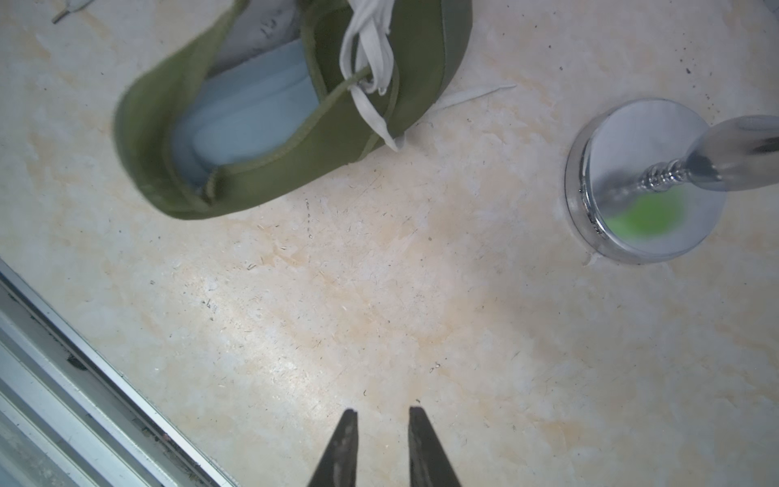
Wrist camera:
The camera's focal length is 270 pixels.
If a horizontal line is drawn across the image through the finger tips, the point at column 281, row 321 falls above it.
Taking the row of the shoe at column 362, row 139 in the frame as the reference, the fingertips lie below it.
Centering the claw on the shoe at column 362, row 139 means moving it 19 mm left and 70 mm up.
